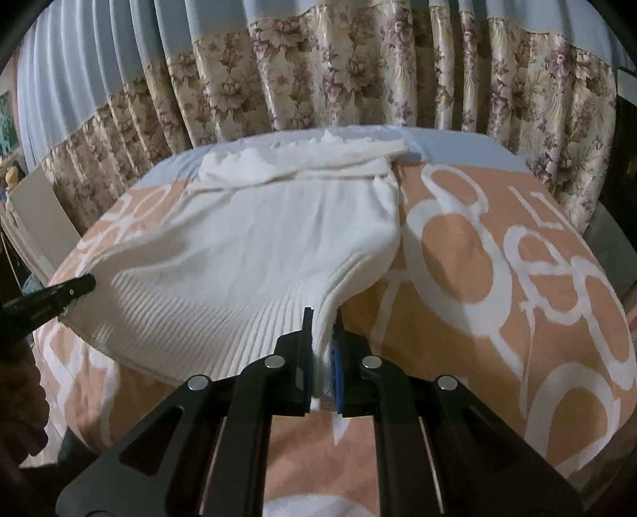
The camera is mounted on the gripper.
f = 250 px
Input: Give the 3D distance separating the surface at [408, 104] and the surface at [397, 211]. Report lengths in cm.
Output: 55.1
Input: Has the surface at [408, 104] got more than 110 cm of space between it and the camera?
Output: Nope.
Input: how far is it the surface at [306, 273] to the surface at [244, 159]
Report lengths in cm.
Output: 31.7
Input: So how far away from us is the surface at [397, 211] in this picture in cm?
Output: 28.1
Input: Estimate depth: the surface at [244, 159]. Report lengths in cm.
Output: 43.1
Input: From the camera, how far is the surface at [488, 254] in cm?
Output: 22.4
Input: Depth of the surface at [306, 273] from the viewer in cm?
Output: 22.2
